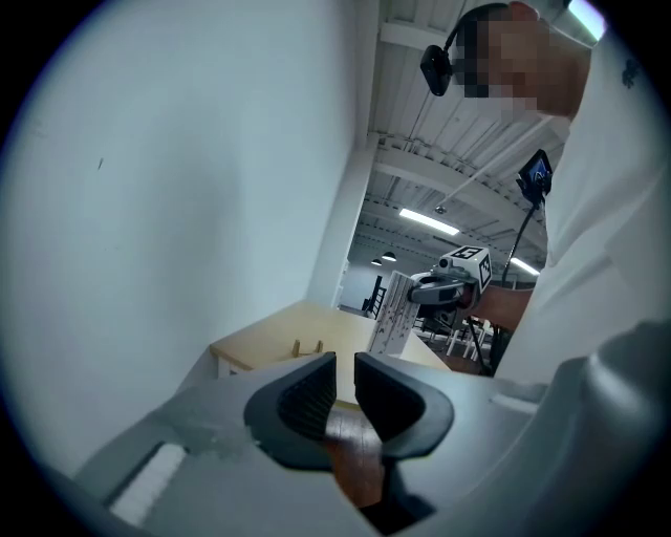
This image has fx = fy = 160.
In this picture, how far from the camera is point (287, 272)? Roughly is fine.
Close to 88 centimeters.
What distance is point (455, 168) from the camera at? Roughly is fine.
Depth: 171 centimeters.
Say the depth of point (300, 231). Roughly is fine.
89 centimeters, roughly.
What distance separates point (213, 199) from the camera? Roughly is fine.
The depth is 30 centimeters.
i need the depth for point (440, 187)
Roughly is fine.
180 centimeters or so.
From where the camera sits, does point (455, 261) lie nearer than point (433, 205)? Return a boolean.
True
